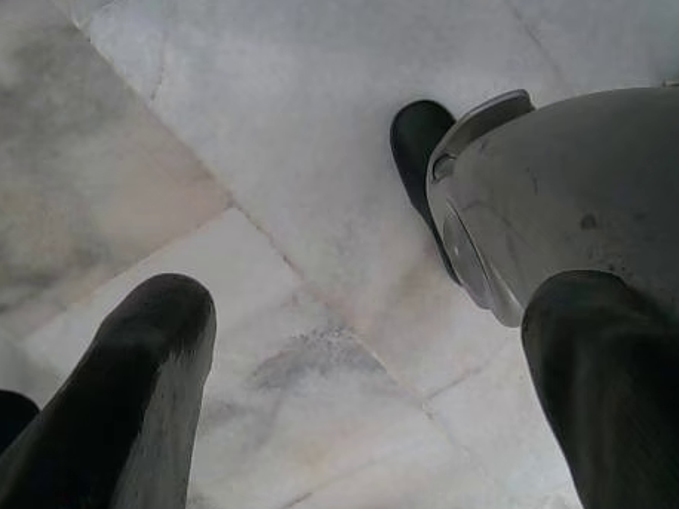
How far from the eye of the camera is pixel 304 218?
23.42 inches

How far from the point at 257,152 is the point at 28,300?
0.29m

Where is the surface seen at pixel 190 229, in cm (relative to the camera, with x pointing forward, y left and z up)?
(60.0, 15.0, 2.4)

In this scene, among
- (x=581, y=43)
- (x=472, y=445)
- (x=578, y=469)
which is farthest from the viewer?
(x=472, y=445)

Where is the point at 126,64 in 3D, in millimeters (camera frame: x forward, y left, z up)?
(562, 199, 177)

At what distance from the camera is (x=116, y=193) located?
0.58 metres

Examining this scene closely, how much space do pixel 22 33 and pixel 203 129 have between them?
0.19m

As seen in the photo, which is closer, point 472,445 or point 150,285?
point 150,285

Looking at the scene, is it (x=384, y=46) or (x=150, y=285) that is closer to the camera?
(x=150, y=285)

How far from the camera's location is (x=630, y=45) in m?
0.55

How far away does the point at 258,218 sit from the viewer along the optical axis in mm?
596

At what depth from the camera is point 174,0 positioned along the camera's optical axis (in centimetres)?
54.6

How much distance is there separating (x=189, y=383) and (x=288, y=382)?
55.9 centimetres

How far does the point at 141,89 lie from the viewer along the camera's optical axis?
56.7cm

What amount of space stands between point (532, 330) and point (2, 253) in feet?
2.08

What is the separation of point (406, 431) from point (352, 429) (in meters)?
0.06

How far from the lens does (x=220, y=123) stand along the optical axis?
0.57 meters

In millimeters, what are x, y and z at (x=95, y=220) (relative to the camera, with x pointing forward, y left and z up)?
(588, 242, 33)

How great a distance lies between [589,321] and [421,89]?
1.674 ft

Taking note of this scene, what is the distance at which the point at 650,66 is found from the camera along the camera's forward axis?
1.828 feet

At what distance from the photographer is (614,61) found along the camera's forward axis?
1.826ft

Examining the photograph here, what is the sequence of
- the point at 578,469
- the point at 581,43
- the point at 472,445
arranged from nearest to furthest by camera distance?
the point at 578,469 < the point at 581,43 < the point at 472,445

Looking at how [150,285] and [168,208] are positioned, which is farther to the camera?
[168,208]
